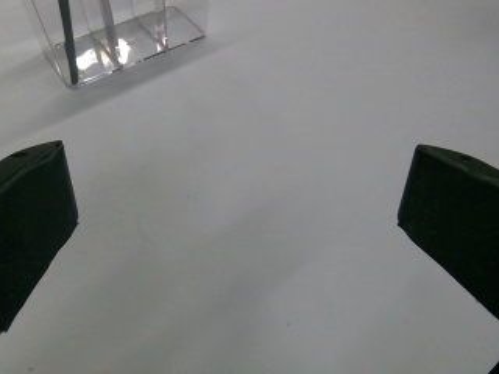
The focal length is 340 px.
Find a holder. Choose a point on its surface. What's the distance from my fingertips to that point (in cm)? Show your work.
Where the fingertips would meet: pixel (233, 172), depth ~ 10.8 cm
Holder: pixel (100, 35), depth ~ 23.1 cm
Ahead = object depth - fingertip depth = 23.1 - 10.8 = 12.3 cm
Right of the fingertips ~ -8.5 cm
Down from the fingertips ~ -10.0 cm
Straight-line distance = sqrt(ahead**2 + right**2 + down**2) = sqrt(12.3**2 + (-8.5)**2 + (-10.0)**2) = 18.0 cm
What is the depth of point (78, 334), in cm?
16.2
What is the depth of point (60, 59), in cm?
22.9
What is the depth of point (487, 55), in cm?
30.2
